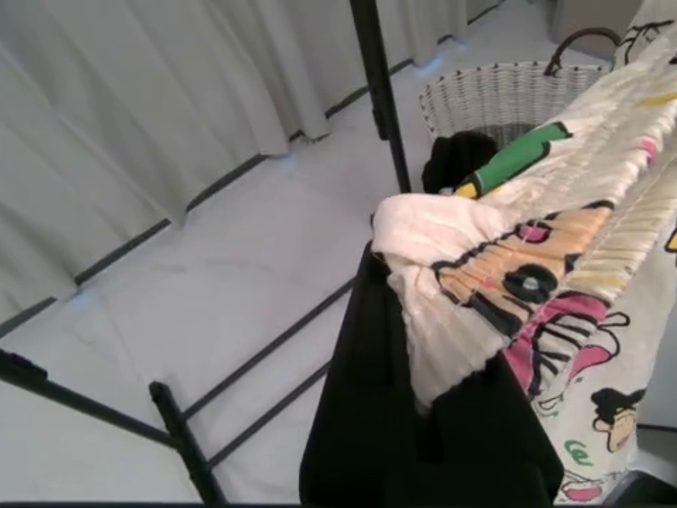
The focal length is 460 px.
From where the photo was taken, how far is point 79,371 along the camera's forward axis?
4.188 feet

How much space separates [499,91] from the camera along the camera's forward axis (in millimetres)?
930

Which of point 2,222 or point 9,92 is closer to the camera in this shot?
point 9,92

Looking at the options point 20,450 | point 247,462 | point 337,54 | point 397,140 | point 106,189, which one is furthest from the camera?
point 337,54

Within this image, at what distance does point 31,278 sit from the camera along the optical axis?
4.394 ft

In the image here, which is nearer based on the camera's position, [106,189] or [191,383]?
[191,383]

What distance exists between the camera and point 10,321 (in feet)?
4.603

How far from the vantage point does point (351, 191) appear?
1.430m

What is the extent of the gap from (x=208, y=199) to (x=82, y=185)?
14.33 inches

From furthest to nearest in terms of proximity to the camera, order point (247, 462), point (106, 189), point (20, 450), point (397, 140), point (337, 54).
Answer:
point (337, 54) → point (106, 189) → point (20, 450) → point (247, 462) → point (397, 140)

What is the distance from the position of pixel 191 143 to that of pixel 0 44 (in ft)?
1.686

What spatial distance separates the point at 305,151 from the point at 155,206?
512 millimetres

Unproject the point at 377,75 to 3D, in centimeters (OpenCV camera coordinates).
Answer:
(6.5, -29.2, 74.8)

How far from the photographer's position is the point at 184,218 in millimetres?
1500

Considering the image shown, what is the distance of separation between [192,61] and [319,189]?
0.514m

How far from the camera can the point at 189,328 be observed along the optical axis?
1277 mm

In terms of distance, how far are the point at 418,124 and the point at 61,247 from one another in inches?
46.14

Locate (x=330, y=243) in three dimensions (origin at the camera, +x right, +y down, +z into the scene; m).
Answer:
(-0.019, -0.030, 1.331)

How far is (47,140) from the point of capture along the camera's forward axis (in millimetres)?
1220

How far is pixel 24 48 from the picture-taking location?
1073 millimetres

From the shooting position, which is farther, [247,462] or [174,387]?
[174,387]

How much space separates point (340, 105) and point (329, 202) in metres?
0.435

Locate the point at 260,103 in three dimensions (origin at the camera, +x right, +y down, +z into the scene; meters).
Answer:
(-0.238, -0.465, 1.431)
